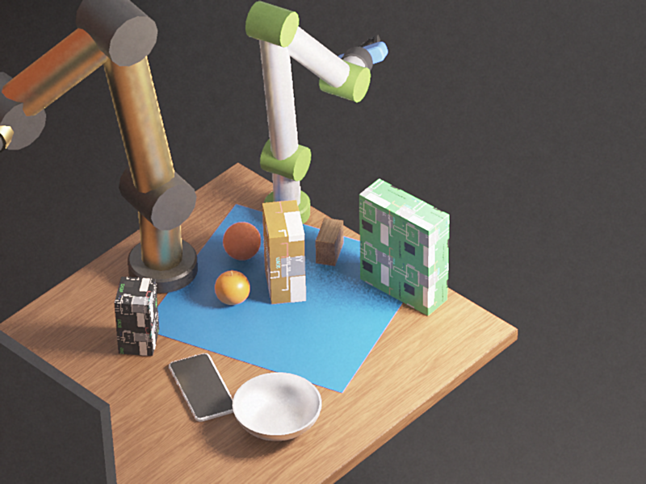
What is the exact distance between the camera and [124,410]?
5.088 metres

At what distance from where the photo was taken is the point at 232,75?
6.830 meters

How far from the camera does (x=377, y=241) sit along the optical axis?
5.242 metres

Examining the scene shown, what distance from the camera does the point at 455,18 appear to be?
6988 mm

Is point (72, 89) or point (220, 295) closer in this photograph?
point (220, 295)

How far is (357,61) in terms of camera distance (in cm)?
537.6

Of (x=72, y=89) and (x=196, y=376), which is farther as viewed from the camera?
(x=72, y=89)

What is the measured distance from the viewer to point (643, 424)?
5916 millimetres

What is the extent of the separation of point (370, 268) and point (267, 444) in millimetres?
458

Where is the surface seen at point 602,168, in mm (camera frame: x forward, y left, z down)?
(6546, -643, -170)

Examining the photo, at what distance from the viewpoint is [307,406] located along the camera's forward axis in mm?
5068

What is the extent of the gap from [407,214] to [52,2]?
2150 millimetres

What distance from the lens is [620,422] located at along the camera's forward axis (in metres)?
5.923

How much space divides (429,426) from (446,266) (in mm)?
769

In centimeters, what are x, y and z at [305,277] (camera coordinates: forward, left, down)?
(534.6, 3.3, 6.7)

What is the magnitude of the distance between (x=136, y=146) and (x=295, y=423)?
574 mm

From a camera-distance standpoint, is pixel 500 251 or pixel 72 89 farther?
pixel 72 89
